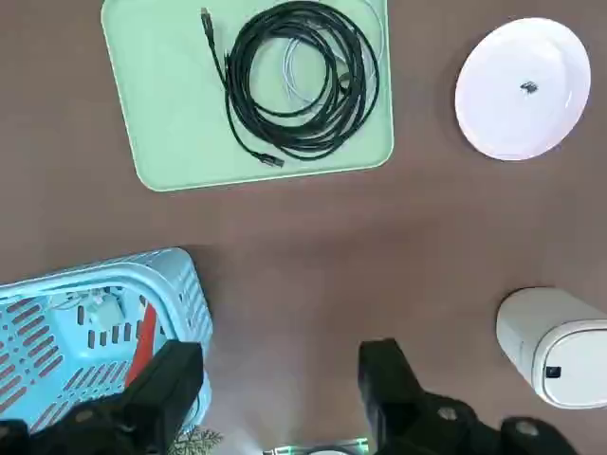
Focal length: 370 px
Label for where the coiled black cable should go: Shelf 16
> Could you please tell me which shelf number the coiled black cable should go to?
Shelf 16
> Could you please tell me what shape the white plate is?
The white plate is round.
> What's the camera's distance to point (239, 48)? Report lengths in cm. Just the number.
48.9
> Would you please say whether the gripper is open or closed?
It is open.
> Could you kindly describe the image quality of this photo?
The photo is fairly clear overall, though fine details look a little soft.
